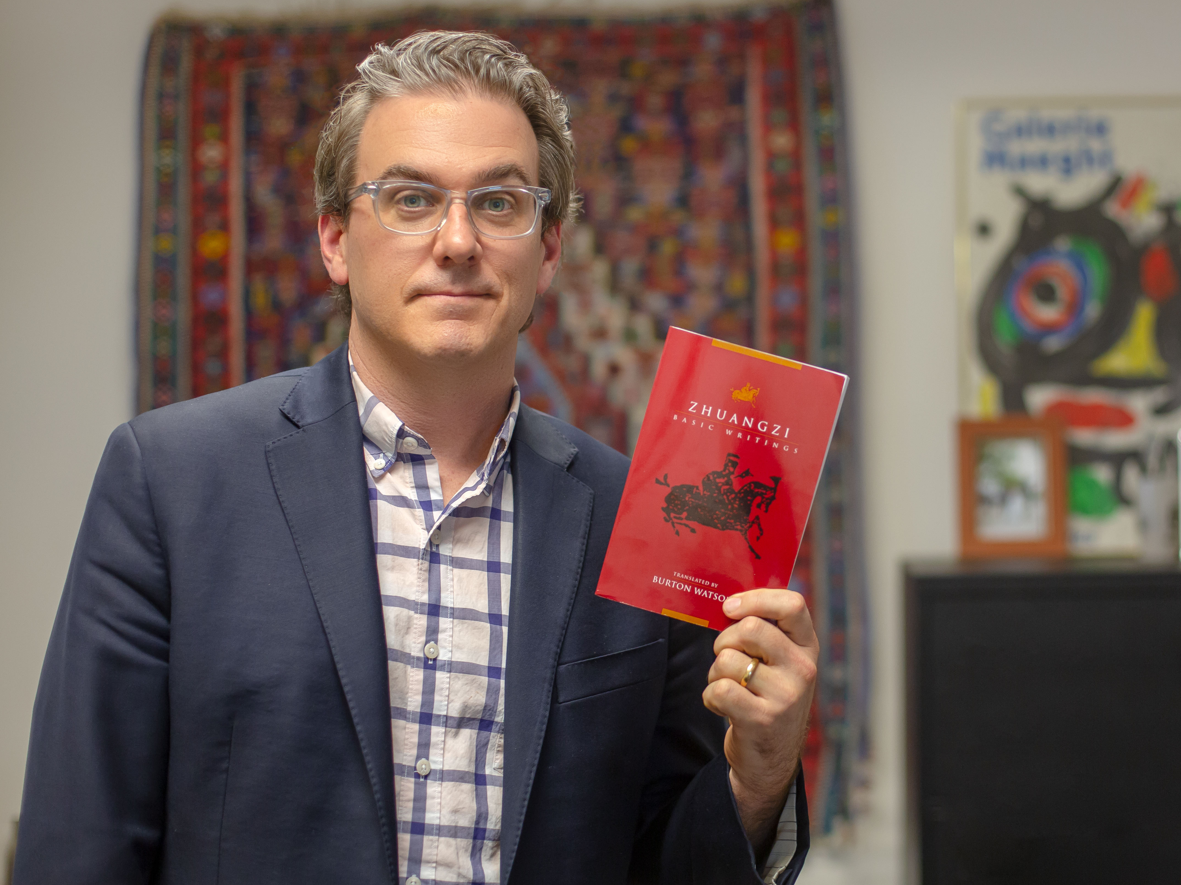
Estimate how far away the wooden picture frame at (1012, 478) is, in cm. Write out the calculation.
Endpoints: (1012, 415), (1012, 557)
True size ≈ 34.4 cm
Size in the image = 557 - 415 = 142 px
Focal length ≈ 1040 px
Depth = focal length × true size / size in the image = 1040 × 34.4 / 142 = 251.9 cm
